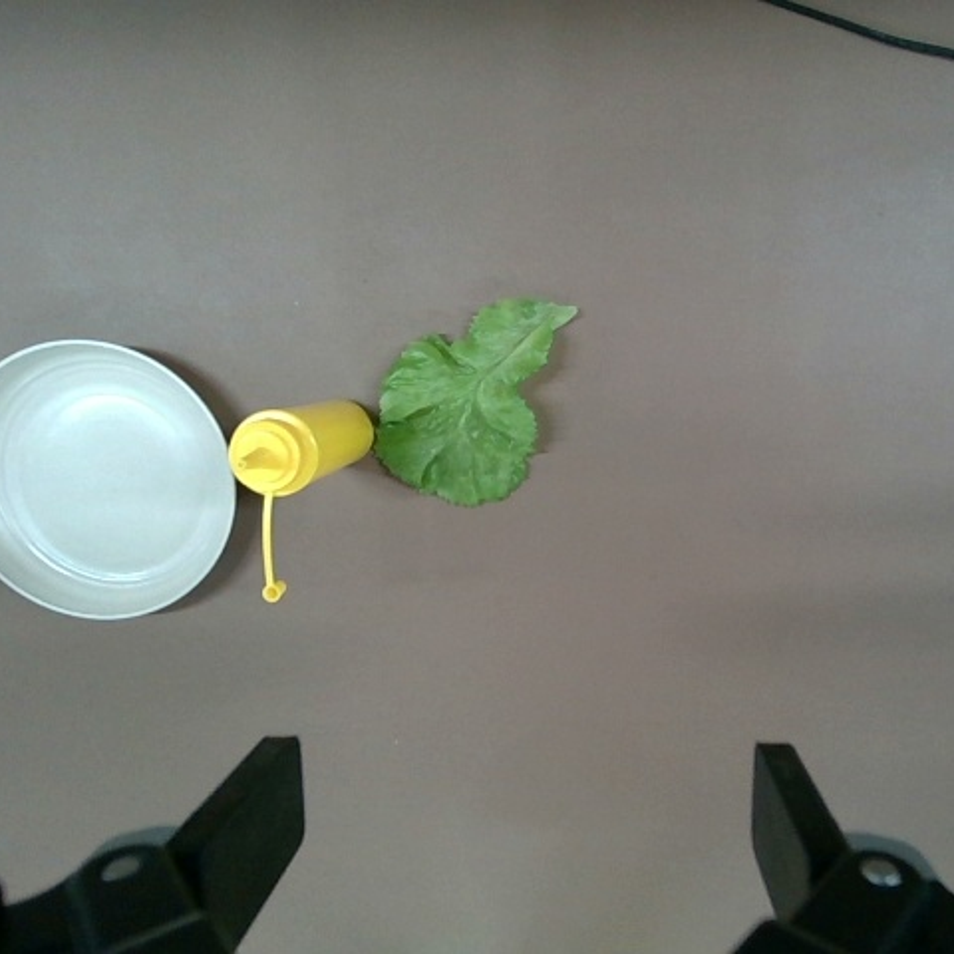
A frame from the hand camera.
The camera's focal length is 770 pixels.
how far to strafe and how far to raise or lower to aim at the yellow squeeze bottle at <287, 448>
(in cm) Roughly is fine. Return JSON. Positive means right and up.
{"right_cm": -14, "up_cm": 5}

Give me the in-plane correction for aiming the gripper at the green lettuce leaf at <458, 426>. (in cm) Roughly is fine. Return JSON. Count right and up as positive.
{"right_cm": -7, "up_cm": 5}

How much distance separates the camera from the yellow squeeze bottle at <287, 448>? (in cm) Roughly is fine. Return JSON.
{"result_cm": 40}

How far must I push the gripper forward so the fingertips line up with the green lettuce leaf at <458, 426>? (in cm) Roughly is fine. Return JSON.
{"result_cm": 38}

